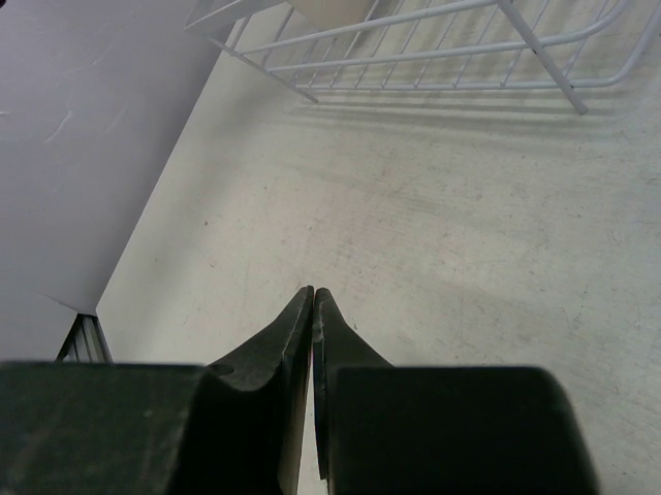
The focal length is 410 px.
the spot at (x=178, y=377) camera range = 3.4 centimeters
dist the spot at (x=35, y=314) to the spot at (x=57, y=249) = 10.9 centimeters
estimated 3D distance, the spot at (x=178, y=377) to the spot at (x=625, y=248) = 17.5 centimeters
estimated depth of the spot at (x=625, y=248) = 15.4 centimeters
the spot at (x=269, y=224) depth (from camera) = 34.9 centimeters
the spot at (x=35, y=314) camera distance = 62.4 centimeters
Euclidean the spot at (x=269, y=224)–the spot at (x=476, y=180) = 18.9 centimeters
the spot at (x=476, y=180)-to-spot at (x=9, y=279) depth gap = 37.9 centimeters
